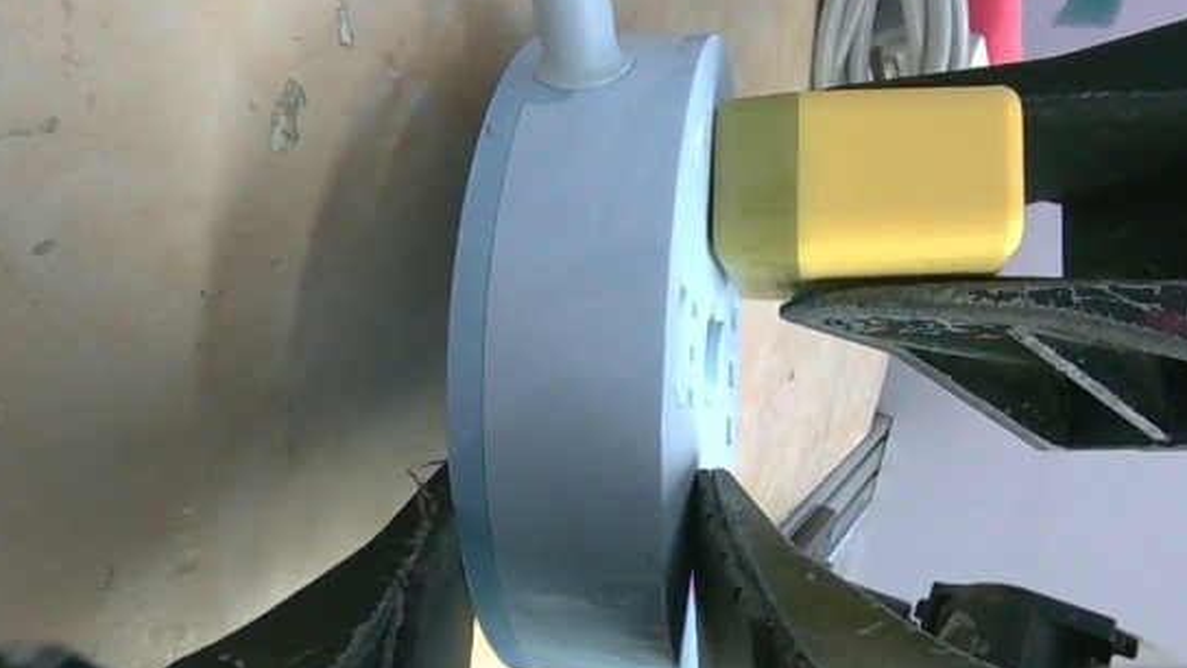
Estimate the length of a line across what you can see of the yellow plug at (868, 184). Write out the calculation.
Physical size ≈ 2.8 cm
Opposite edges: (864, 90), (872, 278)
Apparent size = √((872 - 864)² + (278 - 90)²) = 188 px
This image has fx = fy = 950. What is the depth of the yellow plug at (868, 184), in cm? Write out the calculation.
Distance = focal length · physical size / apparent size = 950 · 2.8 / 188 = 14.1 cm
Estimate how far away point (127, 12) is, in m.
0.097
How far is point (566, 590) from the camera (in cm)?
12.2
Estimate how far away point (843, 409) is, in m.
0.548
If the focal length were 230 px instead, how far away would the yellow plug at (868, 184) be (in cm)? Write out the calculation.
Distance = focal length · physical size / apparent size = 230 · 2.8 / 188 = 3.4 cm
